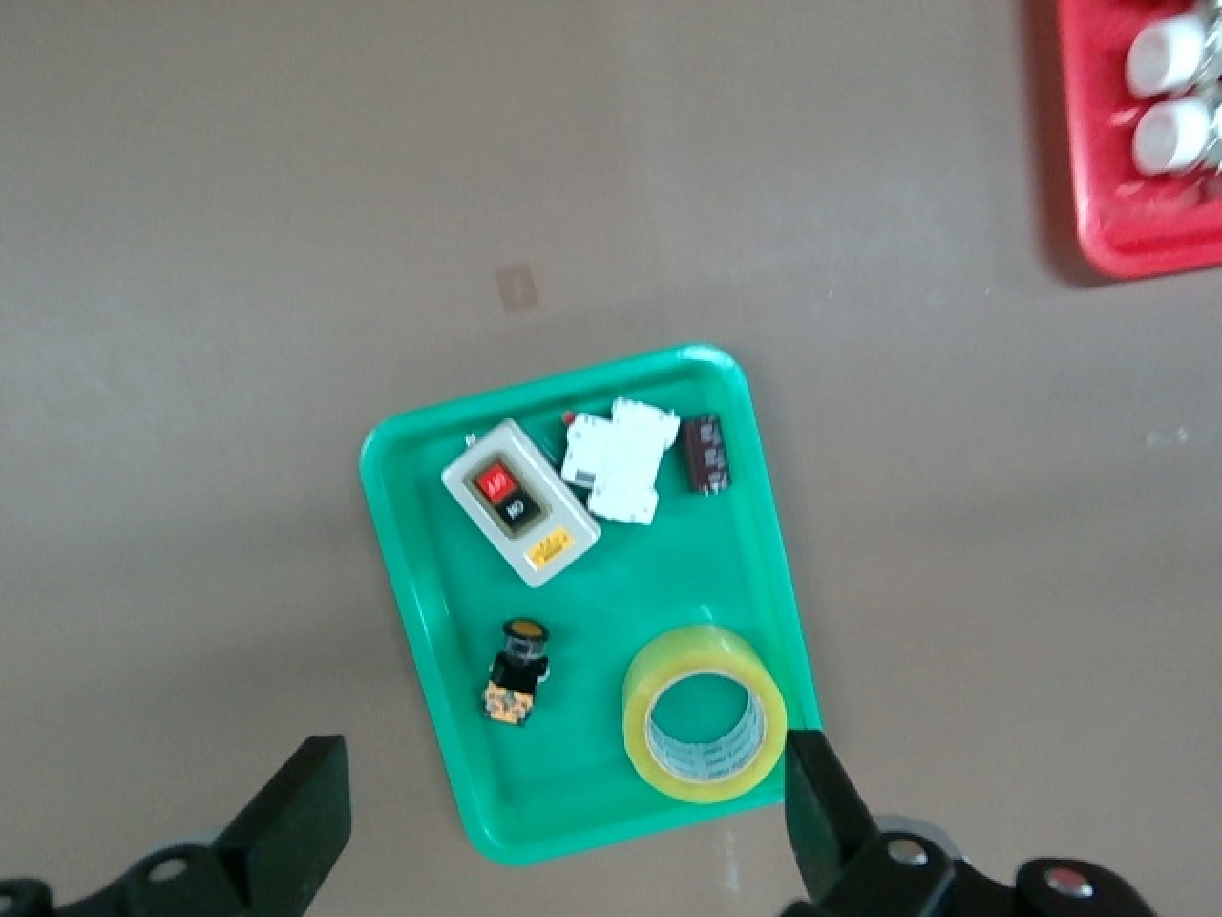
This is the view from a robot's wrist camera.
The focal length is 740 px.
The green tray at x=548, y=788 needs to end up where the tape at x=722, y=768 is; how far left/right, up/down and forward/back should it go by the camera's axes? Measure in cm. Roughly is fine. Right by 12 centimeters / up by 3 centimeters / back by 4 centimeters
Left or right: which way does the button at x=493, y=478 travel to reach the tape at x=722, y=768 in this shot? Right
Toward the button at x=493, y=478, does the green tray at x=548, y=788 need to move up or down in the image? Up
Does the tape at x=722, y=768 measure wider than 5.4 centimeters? Yes
